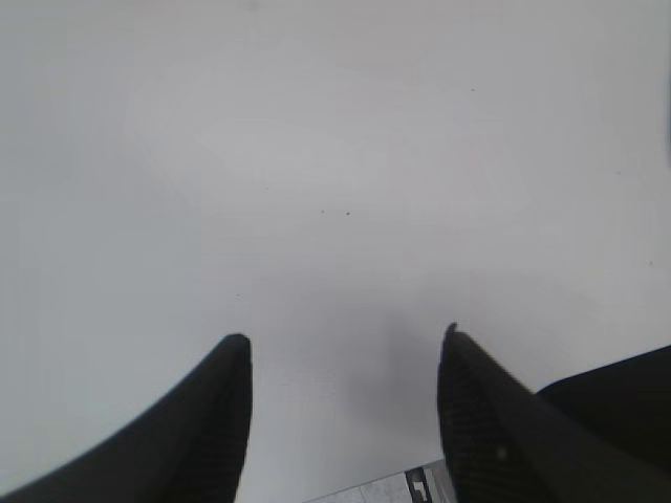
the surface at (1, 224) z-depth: 30.6 cm
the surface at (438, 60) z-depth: 29.6 cm
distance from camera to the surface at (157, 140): 30.1 cm
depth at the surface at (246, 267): 30.4 cm
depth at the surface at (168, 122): 30.0 cm
